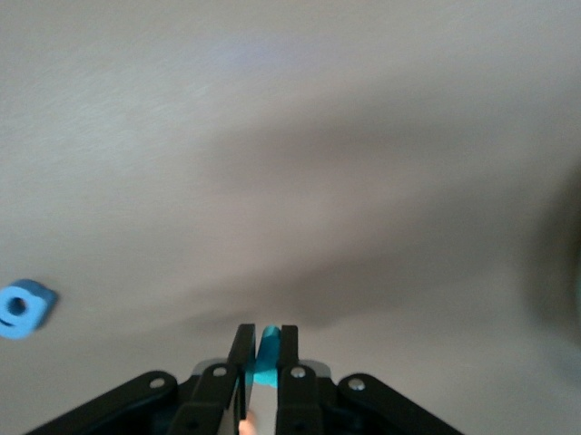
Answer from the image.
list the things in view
A black gripper, some teal material at its fingertips, a small blue piece with a hole, a bit of something pinkish below the fingers, and a dark blurry shape at the right edge.
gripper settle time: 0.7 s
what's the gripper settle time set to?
The gripper settle time is 0.7 s.
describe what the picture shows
A black gripper with its fingertips close together and teal material between them sits over a plain greyish surface, with a small blue piece with a round hole at the left and a dark blurry shape at the right edge.
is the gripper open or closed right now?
Nearly closed, fingertips close together
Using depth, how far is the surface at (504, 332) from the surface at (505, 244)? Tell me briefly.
They're about 2.2 inches apart.
